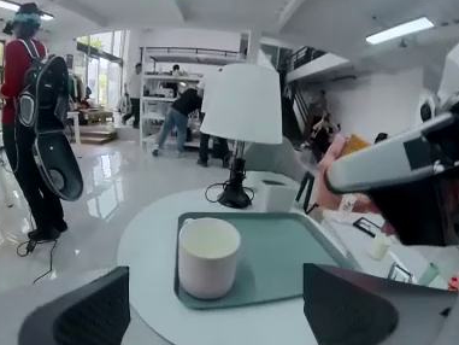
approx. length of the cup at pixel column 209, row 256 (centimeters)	11
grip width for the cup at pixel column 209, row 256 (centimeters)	7
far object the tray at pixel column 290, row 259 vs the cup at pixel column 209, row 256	tray
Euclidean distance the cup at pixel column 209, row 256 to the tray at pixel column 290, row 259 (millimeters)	205
